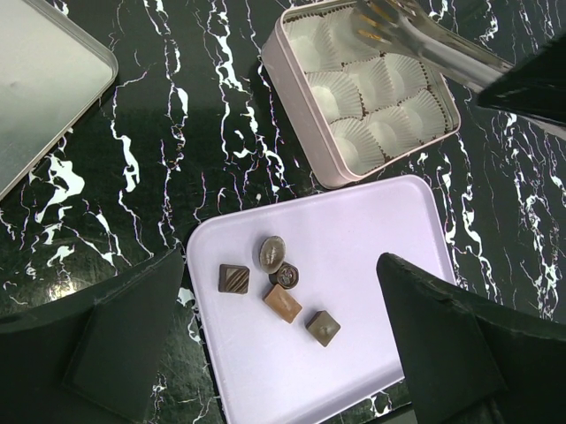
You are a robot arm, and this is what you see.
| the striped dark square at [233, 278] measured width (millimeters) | 26 |
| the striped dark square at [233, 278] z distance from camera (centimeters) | 31.9 |
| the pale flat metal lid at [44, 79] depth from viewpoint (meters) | 0.295 |
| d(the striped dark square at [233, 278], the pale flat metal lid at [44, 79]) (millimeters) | 240 |
